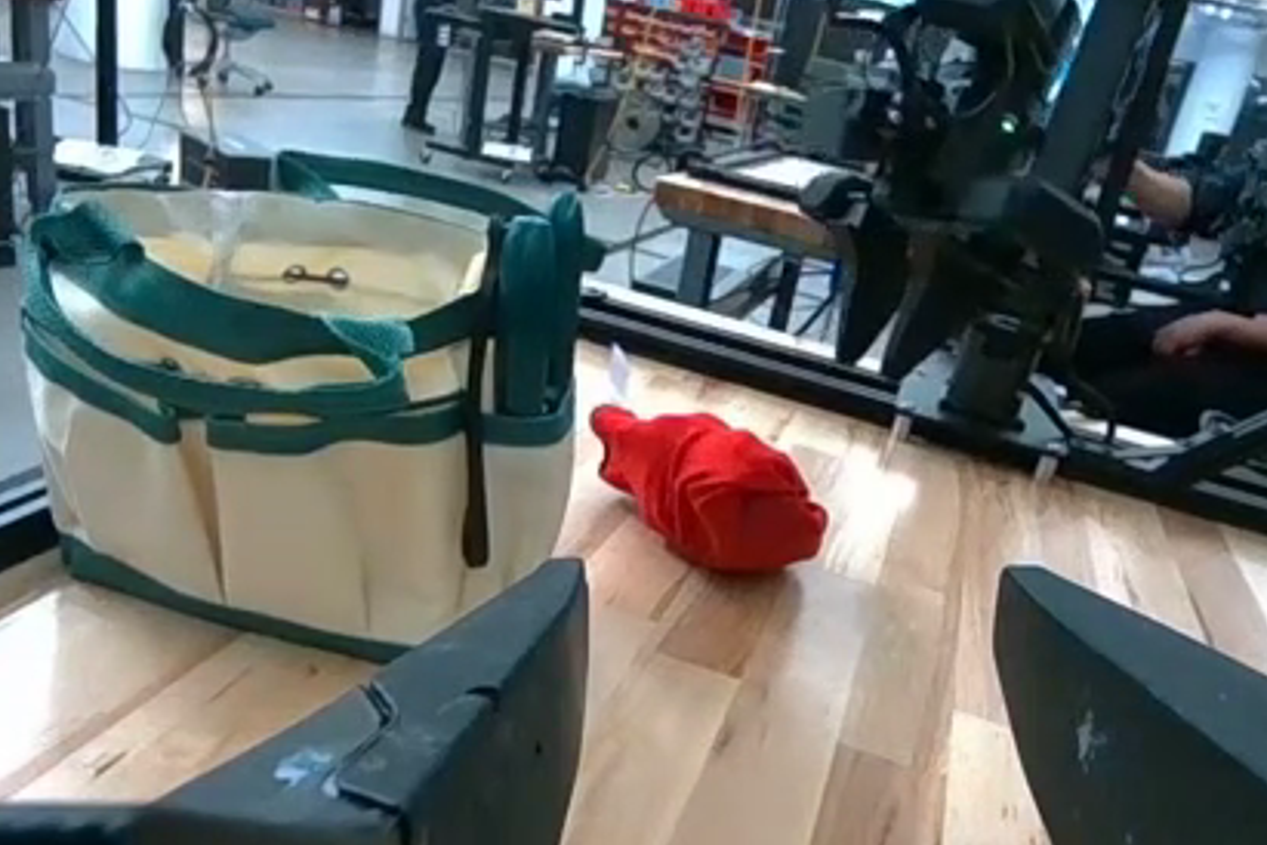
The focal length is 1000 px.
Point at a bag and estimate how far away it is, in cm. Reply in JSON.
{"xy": [306, 346], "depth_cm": 30.6}
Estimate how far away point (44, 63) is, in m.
3.14
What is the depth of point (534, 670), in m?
0.08
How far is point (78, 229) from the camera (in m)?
0.31
